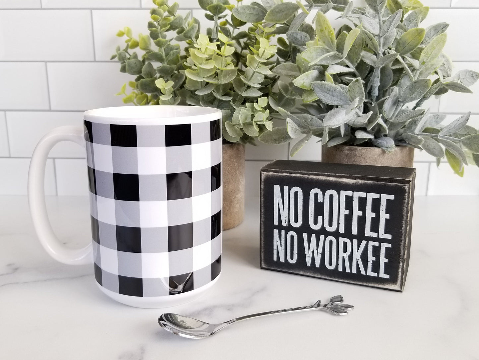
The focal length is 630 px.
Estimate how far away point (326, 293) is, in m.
0.426
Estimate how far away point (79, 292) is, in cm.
42.9
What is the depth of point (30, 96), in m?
0.646
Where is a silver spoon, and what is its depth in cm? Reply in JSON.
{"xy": [209, 329], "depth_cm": 38.0}
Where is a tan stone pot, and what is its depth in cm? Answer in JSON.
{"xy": [368, 155], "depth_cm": 50.0}
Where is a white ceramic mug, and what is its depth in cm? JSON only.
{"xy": [145, 200], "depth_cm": 38.1}
